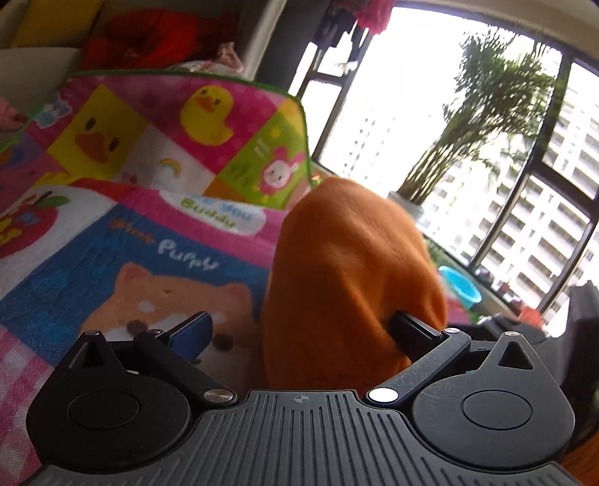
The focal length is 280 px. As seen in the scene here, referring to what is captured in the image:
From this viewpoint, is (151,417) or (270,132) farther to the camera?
(270,132)

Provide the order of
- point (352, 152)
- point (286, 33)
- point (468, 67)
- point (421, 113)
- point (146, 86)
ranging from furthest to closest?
point (352, 152), point (421, 113), point (468, 67), point (286, 33), point (146, 86)

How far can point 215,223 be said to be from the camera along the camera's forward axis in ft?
1.063

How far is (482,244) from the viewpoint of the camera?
1.796 metres

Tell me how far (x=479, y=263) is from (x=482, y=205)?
1.450ft

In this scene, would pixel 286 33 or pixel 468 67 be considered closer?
pixel 286 33

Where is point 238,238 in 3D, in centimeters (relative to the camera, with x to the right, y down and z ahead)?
(-7.1, -1.0, 32.1)

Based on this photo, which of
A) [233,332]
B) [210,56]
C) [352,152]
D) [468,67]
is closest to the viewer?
[233,332]

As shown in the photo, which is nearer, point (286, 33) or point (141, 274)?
point (141, 274)

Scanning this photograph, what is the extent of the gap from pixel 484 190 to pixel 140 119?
7.004ft

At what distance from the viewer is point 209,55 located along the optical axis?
0.745 metres

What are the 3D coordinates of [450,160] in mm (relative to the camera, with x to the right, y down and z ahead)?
(1034, -594, 1665)

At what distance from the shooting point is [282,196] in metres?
0.680

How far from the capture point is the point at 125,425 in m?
0.044

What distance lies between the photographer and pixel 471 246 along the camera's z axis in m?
1.885

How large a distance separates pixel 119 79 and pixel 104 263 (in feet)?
1.604

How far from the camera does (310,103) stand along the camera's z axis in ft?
9.791

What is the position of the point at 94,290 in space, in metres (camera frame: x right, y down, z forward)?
(-0.157, 0.033, 0.171)

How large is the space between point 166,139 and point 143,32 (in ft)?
1.944

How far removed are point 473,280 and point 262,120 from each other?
1894 millimetres

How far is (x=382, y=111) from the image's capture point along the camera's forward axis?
2363 millimetres

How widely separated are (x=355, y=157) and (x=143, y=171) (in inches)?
96.97

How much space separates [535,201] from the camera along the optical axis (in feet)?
4.811
